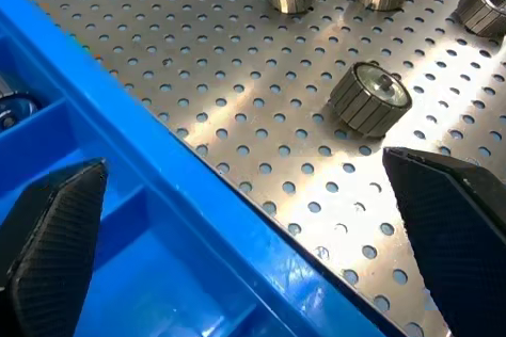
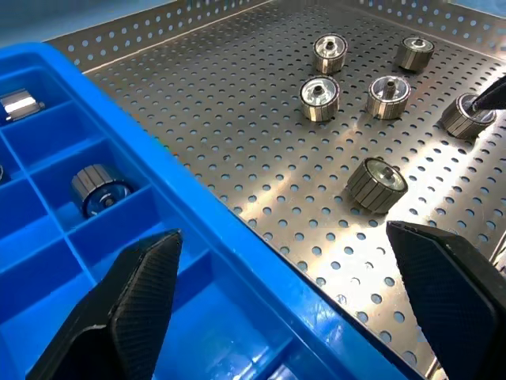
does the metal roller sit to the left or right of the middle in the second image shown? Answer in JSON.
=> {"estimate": "right"}
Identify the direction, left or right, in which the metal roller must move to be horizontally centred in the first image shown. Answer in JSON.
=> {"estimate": "left"}
